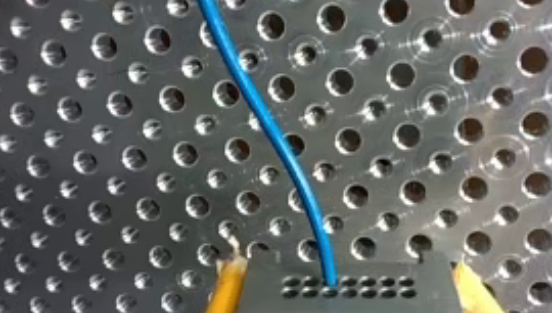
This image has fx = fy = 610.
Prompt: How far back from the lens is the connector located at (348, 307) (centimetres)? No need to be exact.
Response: 11cm

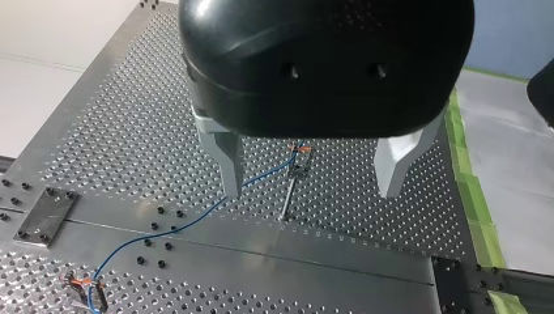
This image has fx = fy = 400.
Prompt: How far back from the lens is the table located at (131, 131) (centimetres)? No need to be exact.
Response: 74cm

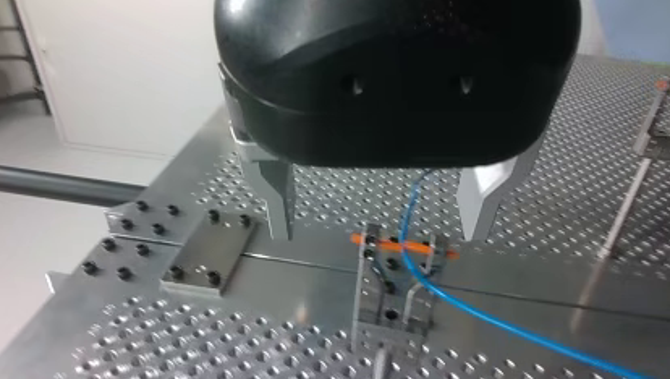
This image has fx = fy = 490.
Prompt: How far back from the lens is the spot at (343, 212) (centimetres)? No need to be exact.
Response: 49cm

